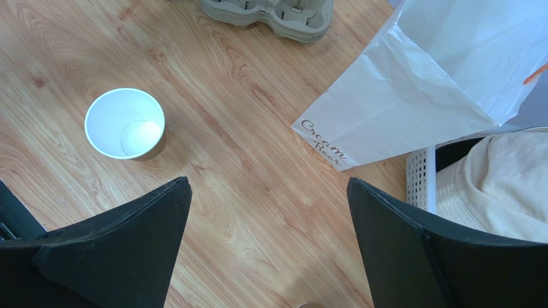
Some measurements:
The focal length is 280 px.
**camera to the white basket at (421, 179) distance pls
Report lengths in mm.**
412 mm.

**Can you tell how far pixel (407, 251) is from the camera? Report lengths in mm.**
85 mm.

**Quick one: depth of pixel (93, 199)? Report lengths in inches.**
15.1 in.

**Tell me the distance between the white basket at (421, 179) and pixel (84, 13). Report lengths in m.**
0.588 m.

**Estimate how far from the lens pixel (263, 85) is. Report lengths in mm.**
468 mm.

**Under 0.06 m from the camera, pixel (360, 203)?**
No.

